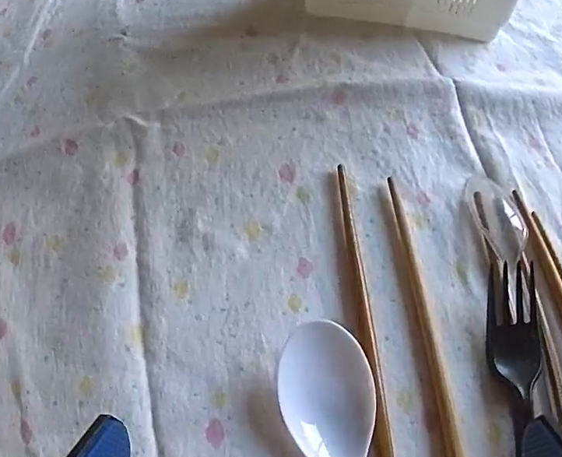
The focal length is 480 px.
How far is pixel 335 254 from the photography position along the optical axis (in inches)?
8.37

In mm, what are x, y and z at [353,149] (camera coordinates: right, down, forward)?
(36, -41, 241)

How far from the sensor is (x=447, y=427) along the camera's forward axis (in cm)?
17.4

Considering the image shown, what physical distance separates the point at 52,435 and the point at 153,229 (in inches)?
4.06

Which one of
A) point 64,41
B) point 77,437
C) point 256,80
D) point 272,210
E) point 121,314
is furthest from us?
point 64,41

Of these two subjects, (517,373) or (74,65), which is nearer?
(517,373)

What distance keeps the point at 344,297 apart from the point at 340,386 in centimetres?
3.9

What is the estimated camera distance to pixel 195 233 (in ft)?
0.71

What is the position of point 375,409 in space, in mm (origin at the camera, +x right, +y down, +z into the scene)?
(37, 72, 178)

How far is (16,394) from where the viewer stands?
17.9 cm

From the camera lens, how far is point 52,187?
0.757ft

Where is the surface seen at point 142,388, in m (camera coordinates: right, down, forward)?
(-0.058, 0.064, 0.182)

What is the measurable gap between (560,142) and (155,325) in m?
0.25

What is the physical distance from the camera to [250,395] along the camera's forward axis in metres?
0.18

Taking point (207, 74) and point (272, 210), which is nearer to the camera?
point (272, 210)

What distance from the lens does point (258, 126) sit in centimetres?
24.8

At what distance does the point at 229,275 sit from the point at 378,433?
0.09m

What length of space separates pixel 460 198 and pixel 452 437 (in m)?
0.12

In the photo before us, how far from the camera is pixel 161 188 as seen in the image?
0.23 metres

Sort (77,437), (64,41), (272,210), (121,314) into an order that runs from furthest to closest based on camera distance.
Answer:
(64,41) > (272,210) > (121,314) > (77,437)

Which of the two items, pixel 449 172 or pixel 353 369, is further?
pixel 449 172

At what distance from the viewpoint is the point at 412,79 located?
0.26m

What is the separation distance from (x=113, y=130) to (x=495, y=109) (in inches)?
8.40
